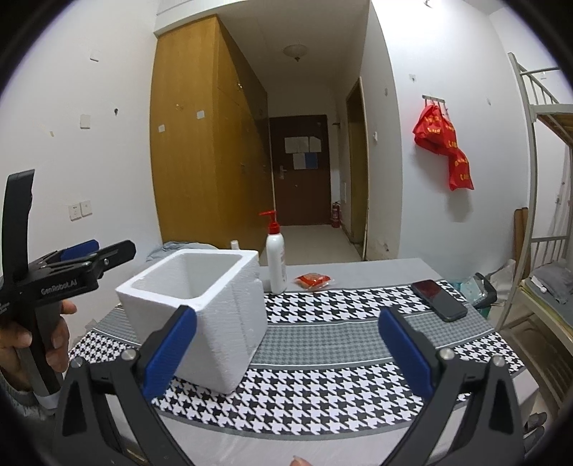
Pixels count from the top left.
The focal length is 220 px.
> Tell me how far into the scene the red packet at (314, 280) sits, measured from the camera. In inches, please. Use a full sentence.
In this image, the depth of the red packet at (314, 280) is roughly 21.2 in.
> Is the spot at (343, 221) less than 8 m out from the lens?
yes
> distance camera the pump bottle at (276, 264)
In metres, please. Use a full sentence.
Relative to the camera, the pump bottle at (276, 264) sits at a depth of 0.507 m.
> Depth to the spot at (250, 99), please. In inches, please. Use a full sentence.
From the viewpoint of this photo, the spot at (250, 99) is 90.0 in away.
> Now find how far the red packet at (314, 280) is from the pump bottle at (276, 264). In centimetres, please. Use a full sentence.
A straight line from the pump bottle at (276, 264) to the red packet at (314, 280) would be 10.8 cm long.
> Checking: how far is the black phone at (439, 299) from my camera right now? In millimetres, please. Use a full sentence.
The black phone at (439, 299) appears at a camera distance of 406 mm.
